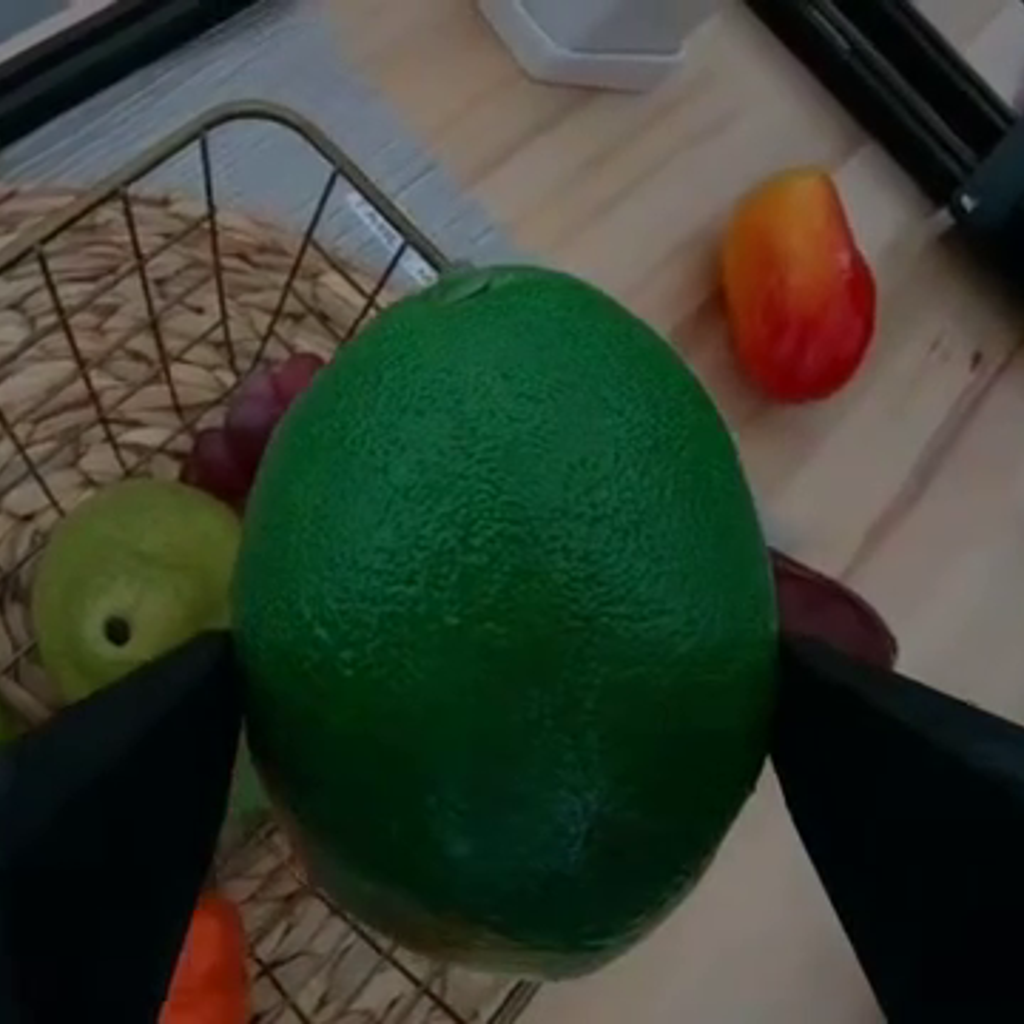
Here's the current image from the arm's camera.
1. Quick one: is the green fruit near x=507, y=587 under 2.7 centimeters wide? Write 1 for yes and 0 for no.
0
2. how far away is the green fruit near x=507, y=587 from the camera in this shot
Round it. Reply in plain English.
From where the picture was taken, the green fruit near x=507, y=587 is about 9 centimeters away.
